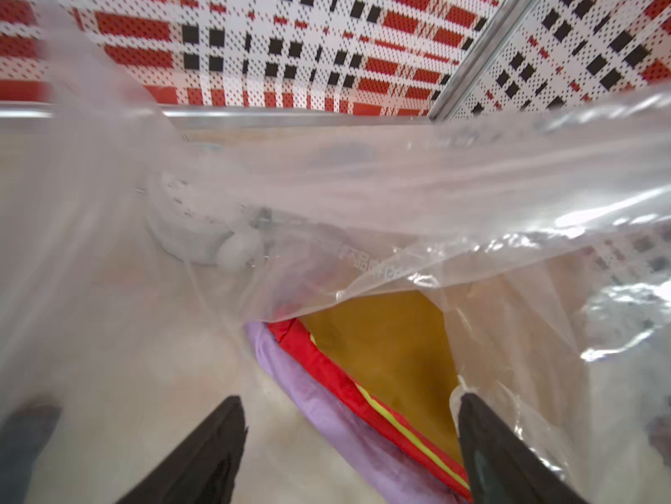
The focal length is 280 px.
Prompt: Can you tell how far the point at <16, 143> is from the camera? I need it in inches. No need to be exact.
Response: 12

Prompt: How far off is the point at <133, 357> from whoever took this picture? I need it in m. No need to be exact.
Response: 0.25

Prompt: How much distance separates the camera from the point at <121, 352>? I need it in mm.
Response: 245

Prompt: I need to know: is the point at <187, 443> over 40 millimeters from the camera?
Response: Yes.

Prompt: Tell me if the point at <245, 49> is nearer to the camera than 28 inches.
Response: Yes.

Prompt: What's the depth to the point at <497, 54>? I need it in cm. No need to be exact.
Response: 53

